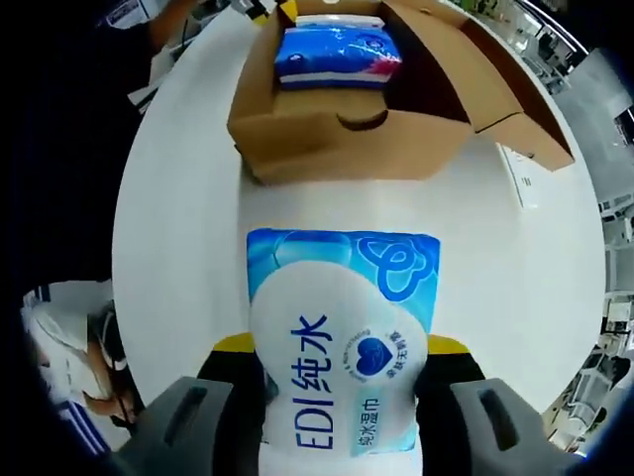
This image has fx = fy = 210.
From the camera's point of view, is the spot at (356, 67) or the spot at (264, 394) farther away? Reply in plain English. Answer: Farther: the spot at (356, 67)
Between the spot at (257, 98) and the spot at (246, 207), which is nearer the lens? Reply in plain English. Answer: Pretty sure it's the spot at (257, 98).
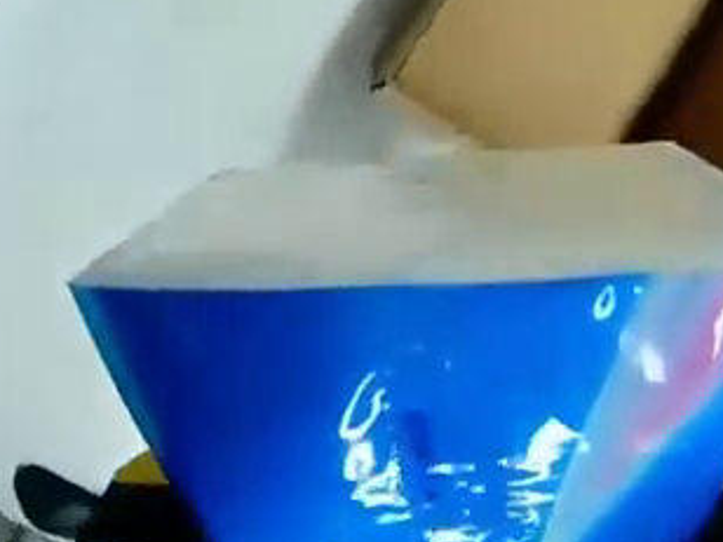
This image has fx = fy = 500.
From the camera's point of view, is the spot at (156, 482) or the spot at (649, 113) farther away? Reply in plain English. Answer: Farther: the spot at (649, 113)
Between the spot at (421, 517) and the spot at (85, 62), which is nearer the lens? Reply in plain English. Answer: Pretty sure it's the spot at (421, 517).
